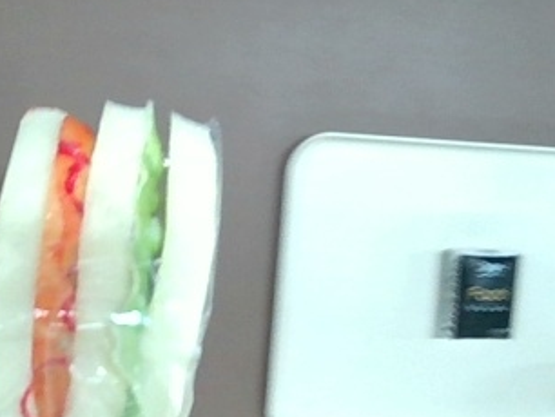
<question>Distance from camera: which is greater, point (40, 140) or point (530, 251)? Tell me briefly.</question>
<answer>Point (530, 251) sits farther back.</answer>
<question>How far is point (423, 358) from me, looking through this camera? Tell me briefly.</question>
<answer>Depth: 62.2cm.</answer>
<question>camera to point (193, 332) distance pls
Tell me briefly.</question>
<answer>Maybe 14.2cm.</answer>
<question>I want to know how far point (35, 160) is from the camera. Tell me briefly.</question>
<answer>I'd say 15.3cm.</answer>
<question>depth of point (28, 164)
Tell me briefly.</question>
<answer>Looks like 15.2cm.</answer>
